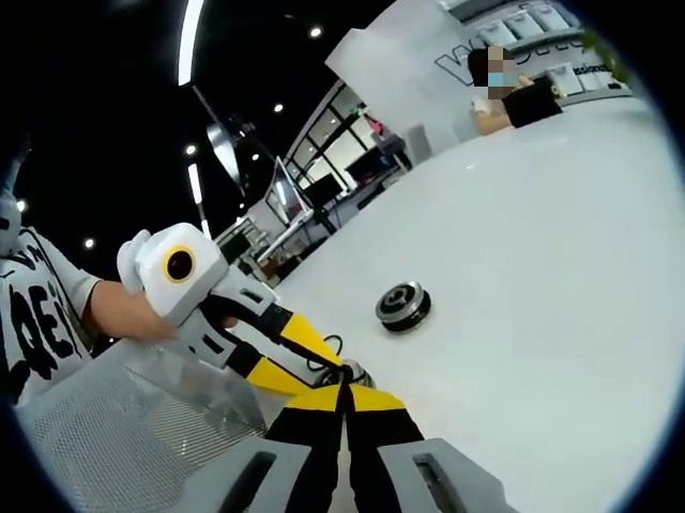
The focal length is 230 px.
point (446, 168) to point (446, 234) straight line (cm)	46.2
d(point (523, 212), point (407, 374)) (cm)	19.6
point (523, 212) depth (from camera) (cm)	17.2
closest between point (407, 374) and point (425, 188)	point (407, 374)
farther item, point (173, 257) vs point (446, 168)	point (446, 168)
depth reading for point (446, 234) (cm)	24.9
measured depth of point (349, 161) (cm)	353.3
